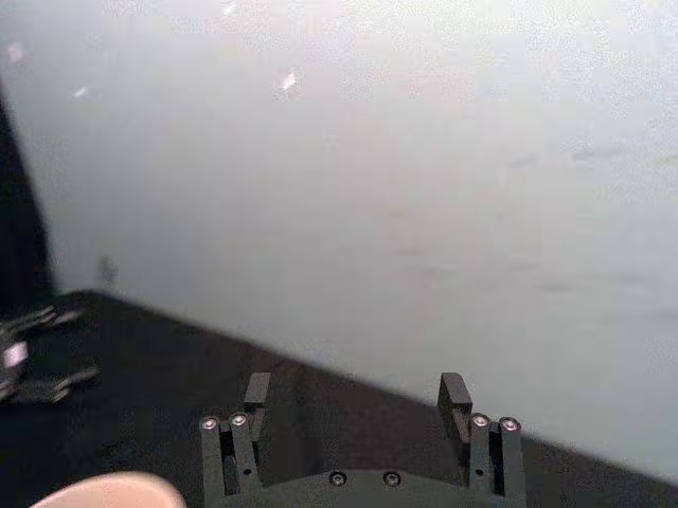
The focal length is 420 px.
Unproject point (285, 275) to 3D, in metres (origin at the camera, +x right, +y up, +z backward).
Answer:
(-0.068, -0.029, -0.555)

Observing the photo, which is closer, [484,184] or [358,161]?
[484,184]

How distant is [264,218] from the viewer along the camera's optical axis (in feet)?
1.786

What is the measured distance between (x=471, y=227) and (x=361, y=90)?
0.177 m

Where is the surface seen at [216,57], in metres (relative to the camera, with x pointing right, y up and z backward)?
(-0.147, 0.242, -0.509)

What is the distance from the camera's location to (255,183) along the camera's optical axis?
53.5cm

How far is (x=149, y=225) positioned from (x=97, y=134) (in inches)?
6.89

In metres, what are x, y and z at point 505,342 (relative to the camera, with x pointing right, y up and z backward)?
(0.171, -0.089, -0.421)

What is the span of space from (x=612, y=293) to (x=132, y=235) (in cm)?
69.5

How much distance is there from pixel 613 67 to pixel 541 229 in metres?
0.135

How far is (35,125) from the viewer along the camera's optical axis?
781mm

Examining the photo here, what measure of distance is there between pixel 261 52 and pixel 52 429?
19.02 inches

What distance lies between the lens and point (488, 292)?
41.5 cm

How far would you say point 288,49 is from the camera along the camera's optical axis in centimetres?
45.3

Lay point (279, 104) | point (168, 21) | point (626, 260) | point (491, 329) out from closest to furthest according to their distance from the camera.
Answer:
1. point (626, 260)
2. point (491, 329)
3. point (279, 104)
4. point (168, 21)

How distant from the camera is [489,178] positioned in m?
0.382

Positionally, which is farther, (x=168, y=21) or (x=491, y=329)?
(x=168, y=21)

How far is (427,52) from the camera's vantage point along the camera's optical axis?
378 millimetres

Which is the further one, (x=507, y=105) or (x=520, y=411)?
(x=520, y=411)

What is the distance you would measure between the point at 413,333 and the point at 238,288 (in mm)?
271

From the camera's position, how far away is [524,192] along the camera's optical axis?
0.370 meters

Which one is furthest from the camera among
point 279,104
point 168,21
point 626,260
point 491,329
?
point 168,21

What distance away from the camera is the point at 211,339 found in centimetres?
63.3
